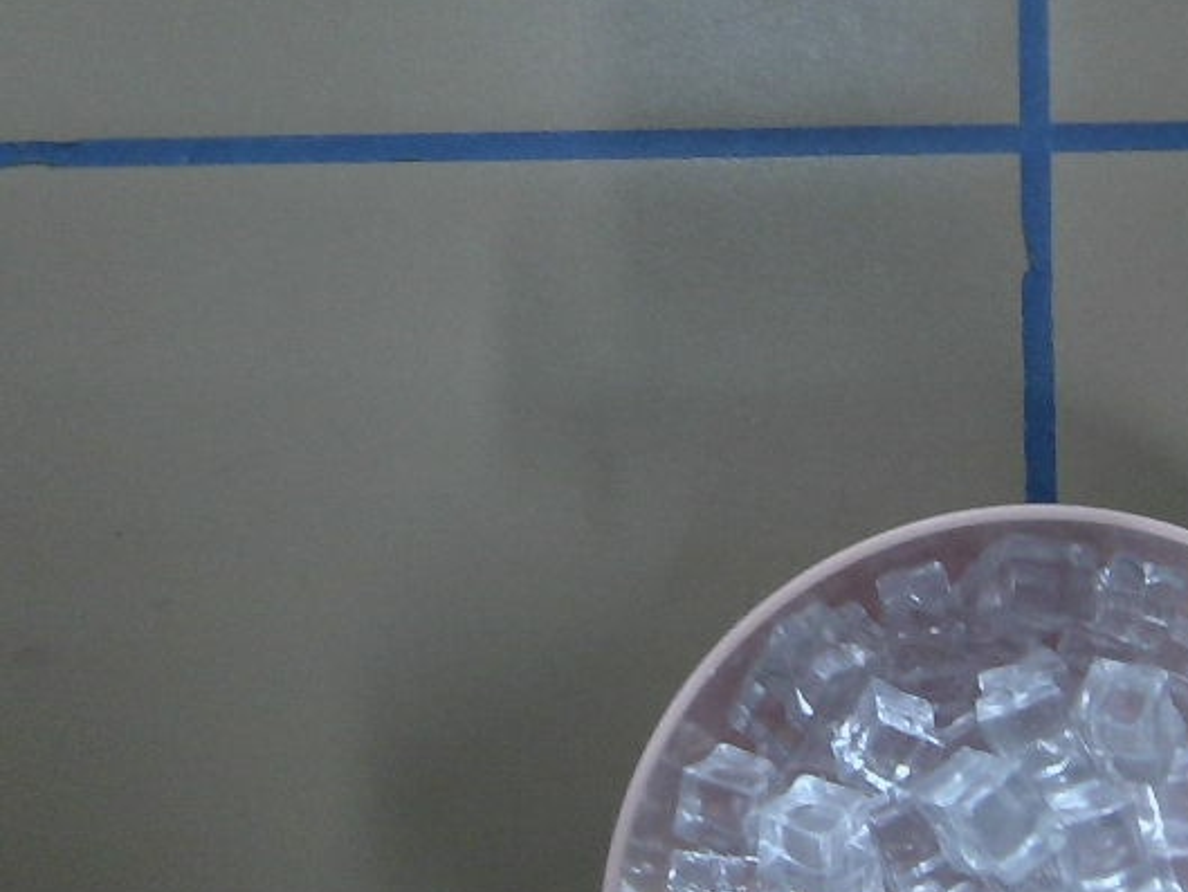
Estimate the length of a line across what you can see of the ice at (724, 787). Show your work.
True size: about 2.7 cm
Opposite edges: (703, 848), (738, 748)
Apparent size = sqrt((738 - 703)^2 + (848 - 748)^2) = 106 px
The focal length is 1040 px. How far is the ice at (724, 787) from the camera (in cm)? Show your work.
Depth = focal length * true size / apparent size = 1040 * 2.7 / 106 = 26.5 cm
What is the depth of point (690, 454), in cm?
34.4
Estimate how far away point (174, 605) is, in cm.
34.8
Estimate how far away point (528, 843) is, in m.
0.336
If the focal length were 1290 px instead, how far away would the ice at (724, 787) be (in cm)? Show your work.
Depth = focal length * true size / apparent size = 1290 * 2.7 / 106 = 32.9 cm
